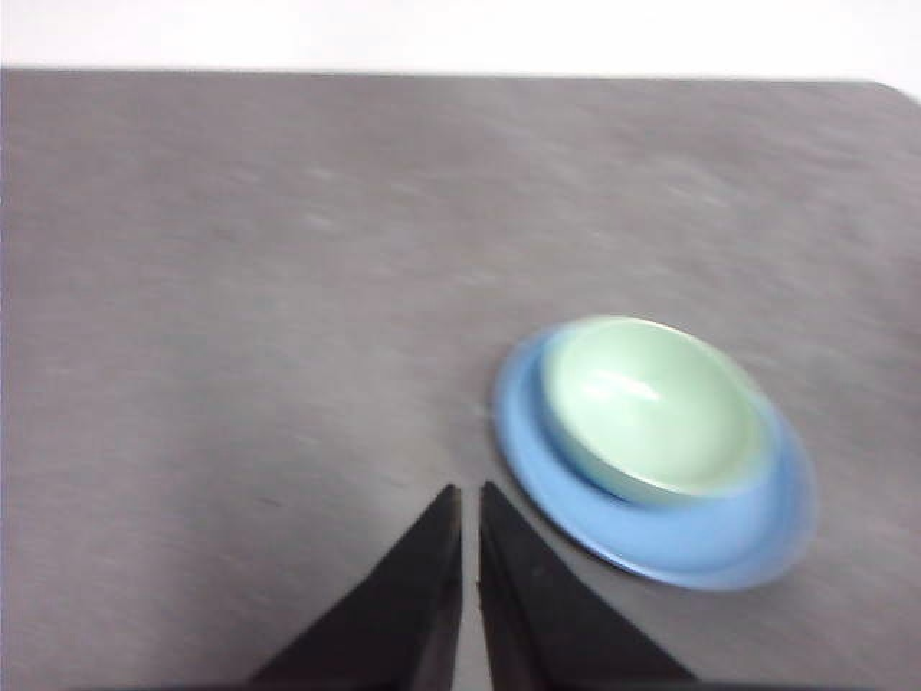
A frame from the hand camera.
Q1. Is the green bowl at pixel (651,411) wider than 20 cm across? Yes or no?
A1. No.

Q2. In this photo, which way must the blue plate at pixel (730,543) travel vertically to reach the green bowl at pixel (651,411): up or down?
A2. Up.

